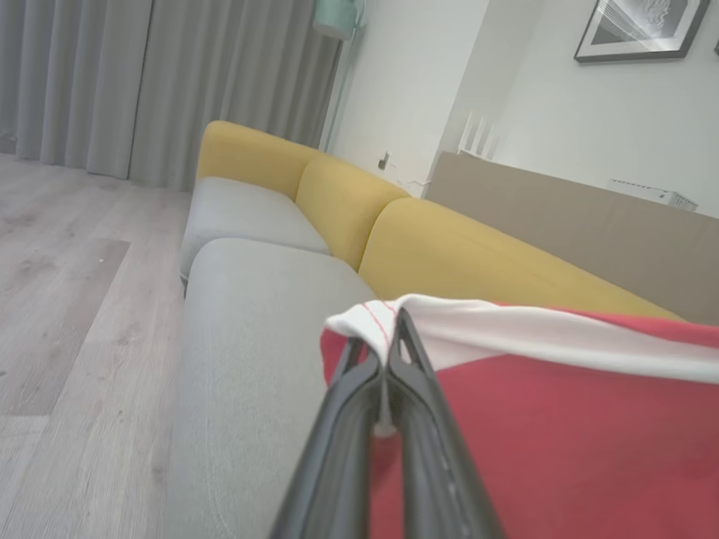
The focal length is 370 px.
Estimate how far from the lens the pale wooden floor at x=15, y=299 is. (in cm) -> 120 cm
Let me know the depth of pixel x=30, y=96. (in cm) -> 261 cm
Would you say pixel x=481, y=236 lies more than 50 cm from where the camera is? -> yes
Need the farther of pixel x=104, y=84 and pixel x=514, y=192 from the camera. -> pixel x=104, y=84
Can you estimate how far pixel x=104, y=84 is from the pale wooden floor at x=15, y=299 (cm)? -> 222 cm
